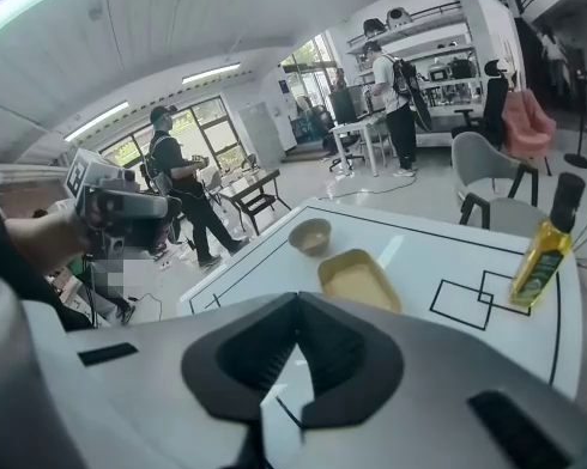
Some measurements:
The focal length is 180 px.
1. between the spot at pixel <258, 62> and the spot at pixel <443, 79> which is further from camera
My answer is the spot at pixel <258, 62>.
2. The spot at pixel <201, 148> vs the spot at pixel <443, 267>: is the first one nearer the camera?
no
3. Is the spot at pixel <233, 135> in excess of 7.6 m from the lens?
no
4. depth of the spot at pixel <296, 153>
It's 4.48 m away.
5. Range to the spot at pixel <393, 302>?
0.27 m or so.
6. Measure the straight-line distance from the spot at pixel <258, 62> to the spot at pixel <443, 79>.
I get 4.02 m.
